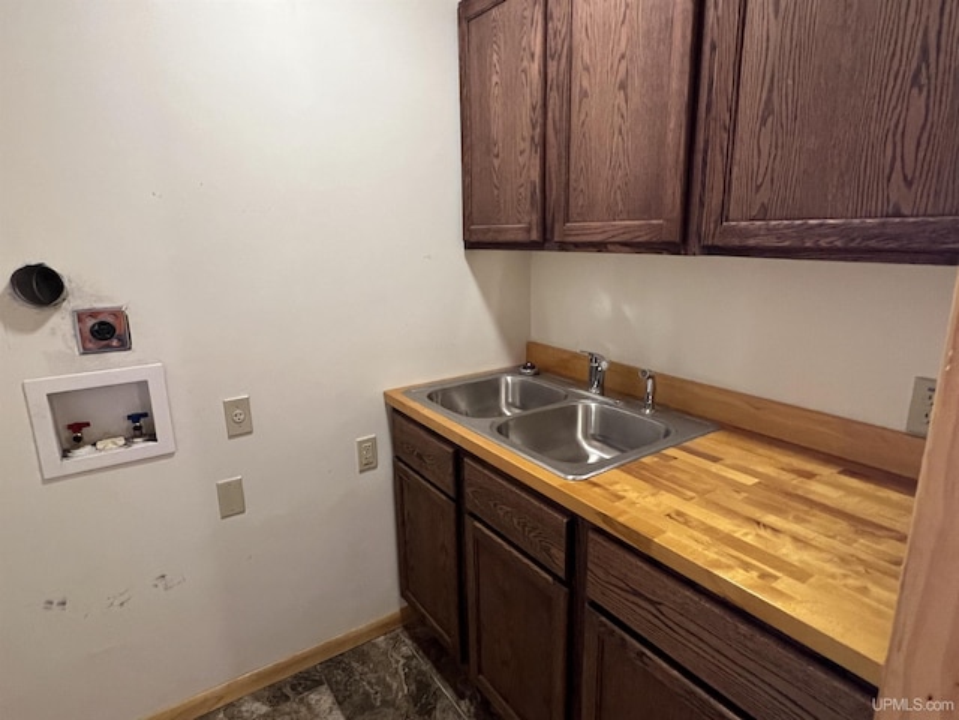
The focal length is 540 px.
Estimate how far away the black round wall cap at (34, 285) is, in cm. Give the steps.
Opposite edges: (8, 284), (66, 285)
Physical size ≈ 13.5 cm
Apparent size = √((66 − 8)² + (285 − 284)²) = 58 px
Distance = focal length × physical size / apparent size = 540 × 13.5 / 58 = 125.7 cm
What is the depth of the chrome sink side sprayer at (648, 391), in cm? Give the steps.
Opposite edges: (646, 369), (649, 414)
Physical size ≈ 13.5 cm
Apparent size = √((649 − 646)² + (414 − 369)²) = 45 px
Distance = focal length × physical size / apparent size = 540 × 13.5 / 45 = 162.0 cm
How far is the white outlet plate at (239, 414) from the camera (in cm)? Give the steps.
Opposite edges: (236, 397), (242, 436)
Physical size ≈ 11.9 cm
Apparent size = √((242 − 236)² + (436 − 397)²) = 39 px
Distance = focal length × physical size / apparent size = 540 × 11.9 / 39 = 164.8 cm
